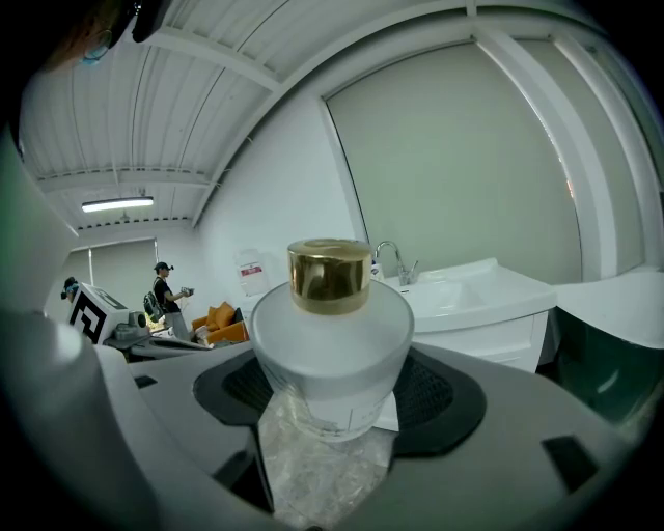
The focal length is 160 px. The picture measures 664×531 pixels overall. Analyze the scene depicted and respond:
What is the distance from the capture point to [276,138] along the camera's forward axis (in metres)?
1.336

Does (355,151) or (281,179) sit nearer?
(355,151)

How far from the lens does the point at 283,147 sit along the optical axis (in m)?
1.292

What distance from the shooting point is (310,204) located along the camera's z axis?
1195 millimetres

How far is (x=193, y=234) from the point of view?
3152 millimetres

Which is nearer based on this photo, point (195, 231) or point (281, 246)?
point (281, 246)

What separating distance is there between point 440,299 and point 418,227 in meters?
0.495

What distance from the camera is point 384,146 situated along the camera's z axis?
0.973 metres

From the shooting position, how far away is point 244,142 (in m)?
1.701

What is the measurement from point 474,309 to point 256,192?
6.646 feet

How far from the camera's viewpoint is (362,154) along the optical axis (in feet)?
3.506

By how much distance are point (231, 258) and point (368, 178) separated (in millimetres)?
2186

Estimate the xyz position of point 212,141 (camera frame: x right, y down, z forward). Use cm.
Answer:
(-163.2, -164.4, 145.2)

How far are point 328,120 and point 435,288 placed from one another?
1.560m

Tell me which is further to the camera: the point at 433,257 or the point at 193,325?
the point at 193,325

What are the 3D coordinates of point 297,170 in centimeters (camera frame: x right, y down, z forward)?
(-32.1, -81.8, 123.1)

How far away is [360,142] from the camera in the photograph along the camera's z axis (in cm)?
106.1

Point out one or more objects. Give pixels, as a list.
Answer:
- shiny gold cap (328, 274)
- bottle (330, 353)
